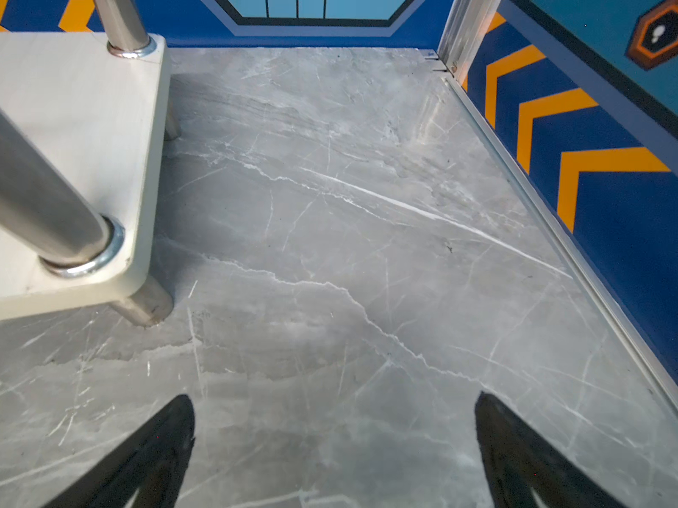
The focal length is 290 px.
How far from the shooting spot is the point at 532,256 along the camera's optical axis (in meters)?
0.230

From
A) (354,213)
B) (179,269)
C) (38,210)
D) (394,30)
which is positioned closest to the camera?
(38,210)

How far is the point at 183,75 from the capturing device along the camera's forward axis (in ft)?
0.969

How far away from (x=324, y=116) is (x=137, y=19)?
159mm

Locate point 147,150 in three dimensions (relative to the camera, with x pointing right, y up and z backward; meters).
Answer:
(-0.103, 0.052, -0.149)

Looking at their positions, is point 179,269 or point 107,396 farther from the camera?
point 179,269

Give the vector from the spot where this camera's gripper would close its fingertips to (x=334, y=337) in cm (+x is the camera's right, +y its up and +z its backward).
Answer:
(0.0, -0.1, -8.5)

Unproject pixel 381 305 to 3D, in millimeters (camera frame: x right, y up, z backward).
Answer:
(28, -32, -195)

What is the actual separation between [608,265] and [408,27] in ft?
1.213

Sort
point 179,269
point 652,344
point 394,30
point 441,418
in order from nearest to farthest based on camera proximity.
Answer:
point 441,418 < point 179,269 < point 652,344 < point 394,30

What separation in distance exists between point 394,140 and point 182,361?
0.815ft

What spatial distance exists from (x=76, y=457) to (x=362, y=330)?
156mm

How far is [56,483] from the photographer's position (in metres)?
0.132

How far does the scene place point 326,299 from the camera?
19.2 cm

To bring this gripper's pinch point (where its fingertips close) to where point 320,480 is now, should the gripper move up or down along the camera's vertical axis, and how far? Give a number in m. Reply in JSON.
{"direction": "down", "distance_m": 0.058}

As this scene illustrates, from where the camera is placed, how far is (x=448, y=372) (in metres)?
0.179

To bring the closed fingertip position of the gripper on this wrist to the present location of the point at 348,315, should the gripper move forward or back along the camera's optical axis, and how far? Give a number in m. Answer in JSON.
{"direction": "forward", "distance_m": 0.093}

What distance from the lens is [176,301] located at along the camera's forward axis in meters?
0.179

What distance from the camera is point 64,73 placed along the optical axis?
0.173 m

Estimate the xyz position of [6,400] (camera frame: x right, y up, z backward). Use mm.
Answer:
(-170, -70, -144)

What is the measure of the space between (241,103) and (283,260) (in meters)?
0.177

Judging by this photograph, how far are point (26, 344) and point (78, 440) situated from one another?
0.205 ft

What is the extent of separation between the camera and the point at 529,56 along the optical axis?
0.328m

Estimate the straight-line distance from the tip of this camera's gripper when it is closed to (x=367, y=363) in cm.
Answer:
8.3

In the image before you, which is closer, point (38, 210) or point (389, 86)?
point (38, 210)

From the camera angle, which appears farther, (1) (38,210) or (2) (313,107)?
(2) (313,107)

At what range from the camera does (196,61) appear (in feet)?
1.021
